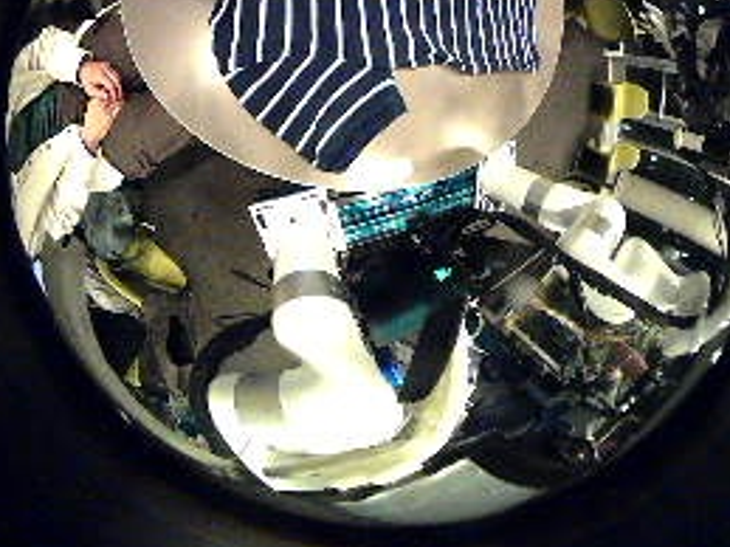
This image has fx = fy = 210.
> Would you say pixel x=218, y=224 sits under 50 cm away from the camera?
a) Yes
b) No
b)
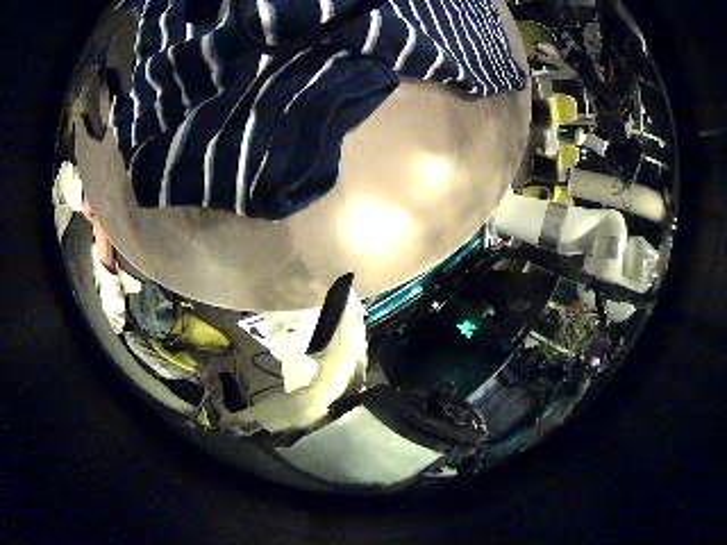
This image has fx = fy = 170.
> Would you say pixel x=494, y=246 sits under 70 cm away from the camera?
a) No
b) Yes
b)
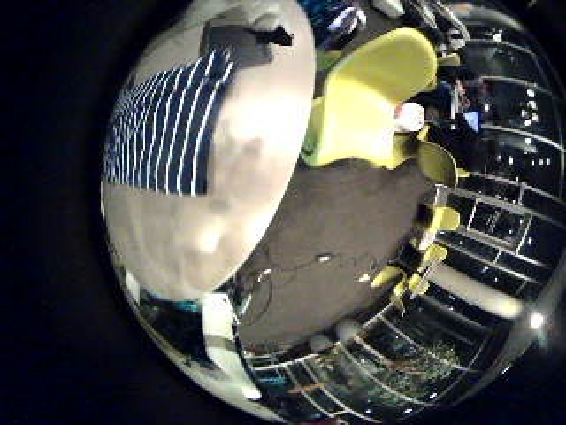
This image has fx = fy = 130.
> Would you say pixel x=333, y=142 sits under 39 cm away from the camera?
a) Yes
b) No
b)
